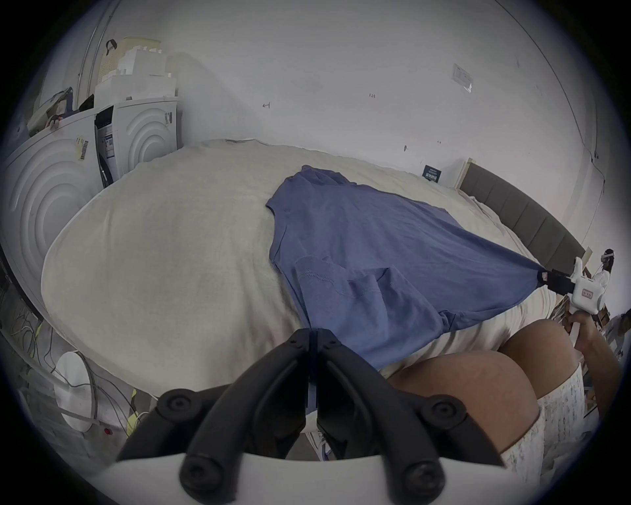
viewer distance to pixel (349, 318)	174 millimetres.
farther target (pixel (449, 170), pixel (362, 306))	Pixel (449, 170).
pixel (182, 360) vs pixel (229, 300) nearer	Pixel (182, 360).
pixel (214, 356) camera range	155 millimetres.
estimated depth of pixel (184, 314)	175 millimetres.
